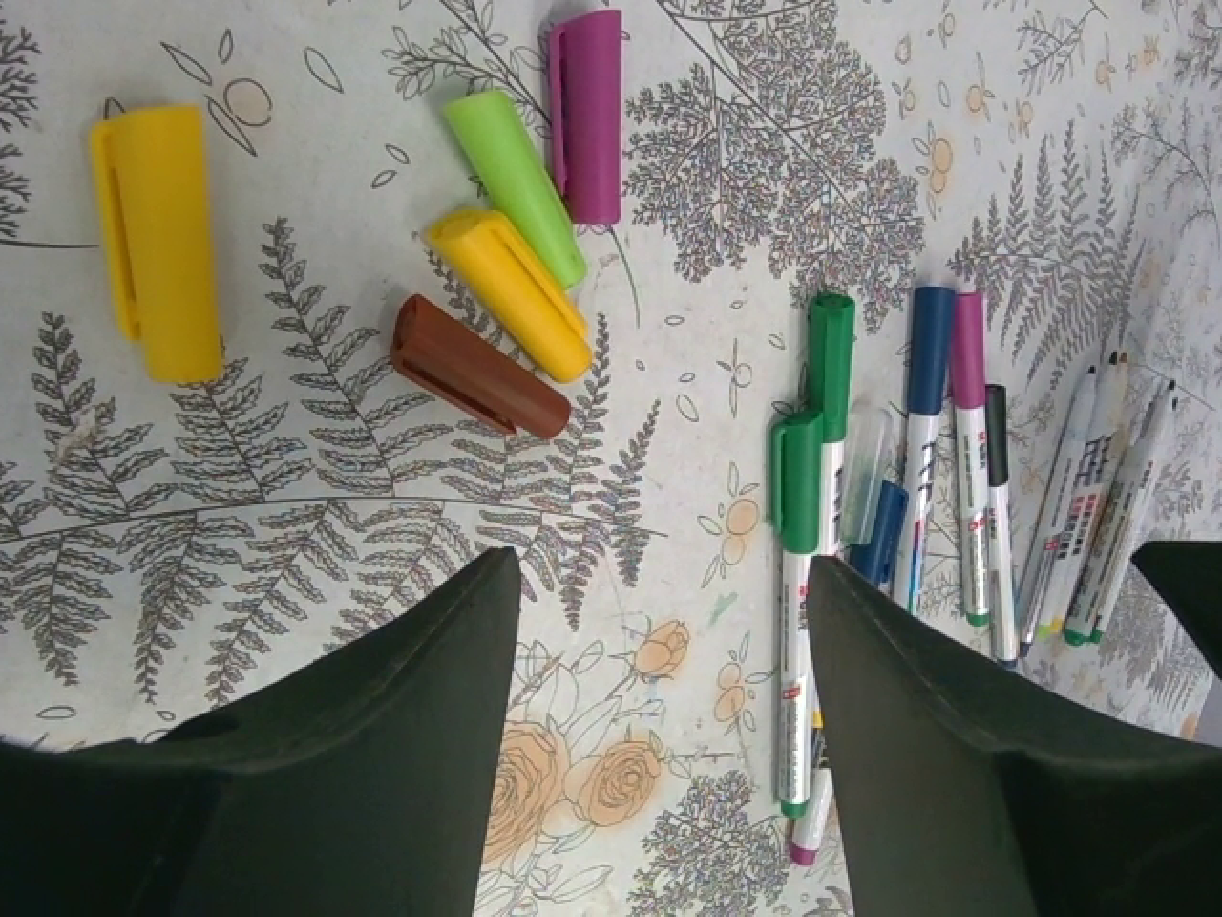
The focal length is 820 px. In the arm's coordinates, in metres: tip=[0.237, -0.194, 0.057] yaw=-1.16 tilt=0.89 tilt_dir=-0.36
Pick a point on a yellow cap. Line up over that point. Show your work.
Yellow cap: at (151, 239)
Going straight down, the gripper lands at: (521, 500)
Error right in the image ≈ -0.065 m
Error up in the image ≈ 0.058 m
Image right, in the arm's axes = (cos(yaw), sin(yaw)) = (cos(-1.16), sin(-1.16)) = (0.399, -0.917)
Image up, in the arm's axes = (-sin(yaw), cos(yaw)) = (0.917, 0.399)
Move = error right × image right + error up × image up = -0.065 × (0.399, -0.917) + 0.058 × (0.917, 0.399) = (0.027, 0.083) m
New position = tip + move = (0.237, -0.194) + (0.027, 0.083) = (0.264, -0.111) m
Distance to move = √(0.027² + 0.083²) = 0.087 m
Already lined up (within 0.02 m)? 0.087 ≥ 0.02, so no
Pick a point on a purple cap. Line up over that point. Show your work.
Purple cap: at (587, 115)
Going straight down, the gripper lands at: (521, 500)
Error right in the image ≈ 0.014 m
Error up in the image ≈ 0.081 m
Image right, in the arm's axes = (cos(yaw), sin(yaw)) = (cos(-1.16), sin(-1.16)) = (0.399, -0.917)
Image up, in the arm's axes = (-sin(yaw), cos(yaw)) = (0.917, 0.399)
Move = error right × image right + error up × image up = 0.014 × (0.399, -0.917) + 0.081 × (0.917, 0.399) = (0.080, 0.019) m
New position = tip + move = (0.237, -0.194) + (0.080, 0.019) = (0.317, -0.175) m
Distance to move = √(0.080² + 0.019²) = 0.082 m
Already lined up (within 0.02 m)? 0.082 ≥ 0.02, so no
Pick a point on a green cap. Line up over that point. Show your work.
Green cap: at (516, 186)
Going straight down, the gripper lands at: (521, 500)
Error right in the image ≈ -0.004 m
Error up in the image ≈ 0.067 m
Image right, in the arm's axes = (cos(yaw), sin(yaw)) = (cos(-1.16), sin(-1.16)) = (0.399, -0.917)
Image up, in the arm's axes = (-sin(yaw), cos(yaw)) = (0.917, 0.399)
Move = error right × image right + error up × image up = -0.004 × (0.399, -0.917) + 0.067 × (0.917, 0.399) = (0.060, 0.030) m
New position = tip + move = (0.237, -0.194) + (0.060, 0.030) = (0.297, -0.164) m
Distance to move = √(0.060² + 0.030²) = 0.067 m
Already lined up (within 0.02 m)? 0.067 ≥ 0.02, so no
